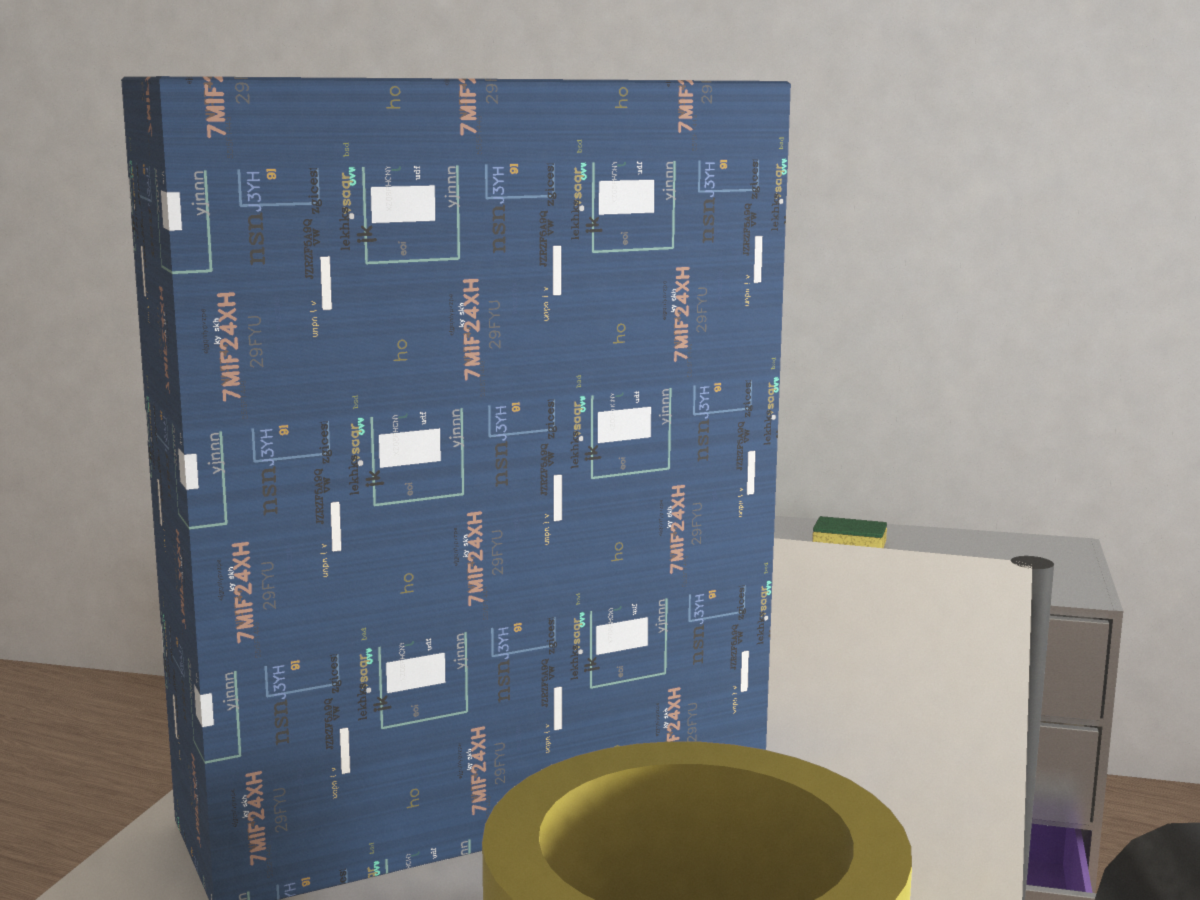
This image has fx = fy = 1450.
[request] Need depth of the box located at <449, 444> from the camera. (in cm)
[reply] About 40.2 centimeters.
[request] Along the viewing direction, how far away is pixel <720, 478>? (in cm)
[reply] About 44.4 centimeters.
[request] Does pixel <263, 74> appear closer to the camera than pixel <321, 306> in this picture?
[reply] Nope.
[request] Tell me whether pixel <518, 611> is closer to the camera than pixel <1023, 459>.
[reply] Yep.
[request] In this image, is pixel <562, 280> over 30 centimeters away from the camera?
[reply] Yep.
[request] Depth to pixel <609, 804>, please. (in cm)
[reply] About 38.5 centimeters.
